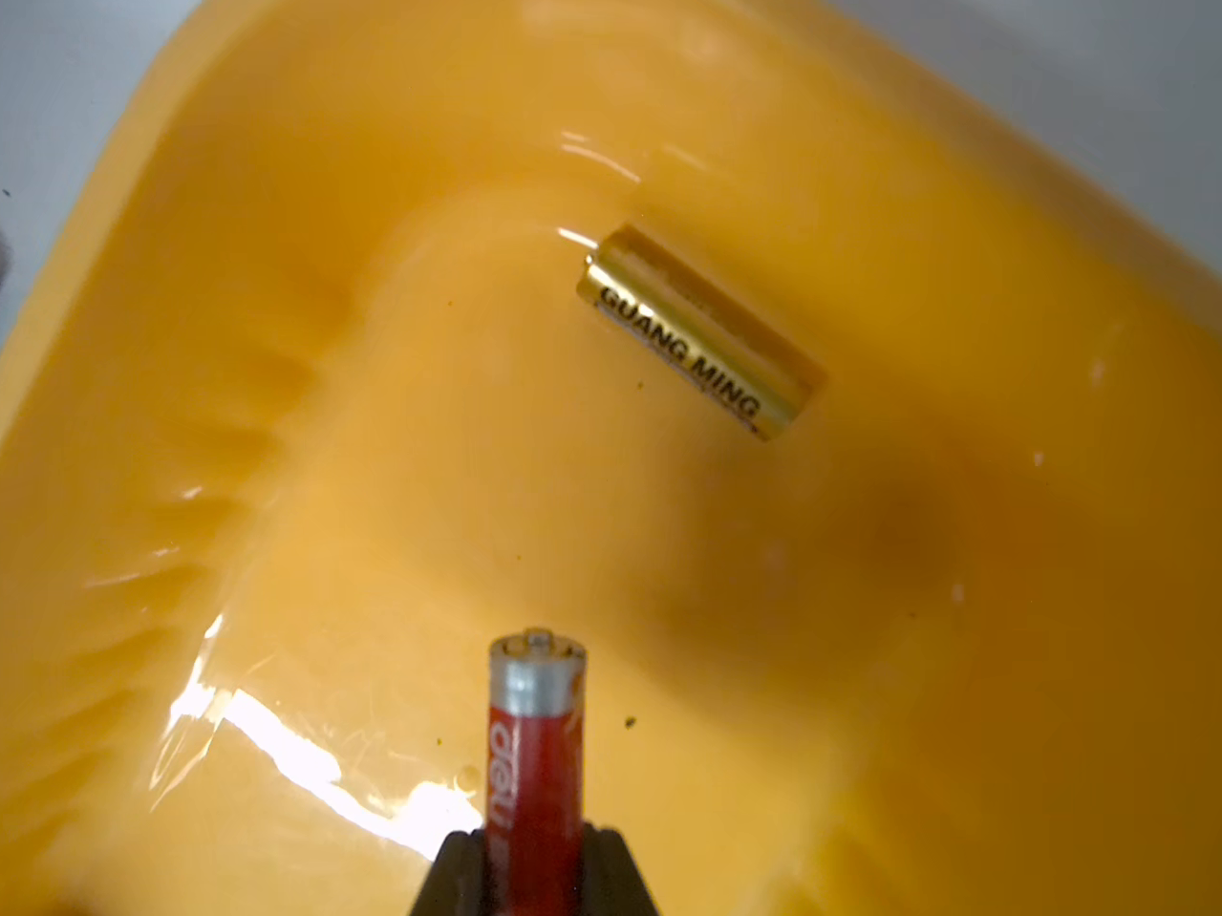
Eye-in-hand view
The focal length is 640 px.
Looking at the picture, what's the actual width of the gold battery @ x=696, y=330 in cm? 1.7 centimetres.
distance from camera to the red battery @ x=534, y=779 in cm? 8.2 centimetres.
Measure the straight-line distance from the gold battery @ x=696, y=330 to the red battery @ x=534, y=779. Use cm. 7.9 centimetres.
What's the distance to the gold battery @ x=696, y=330 from the camera position in cm? 12.0 centimetres.
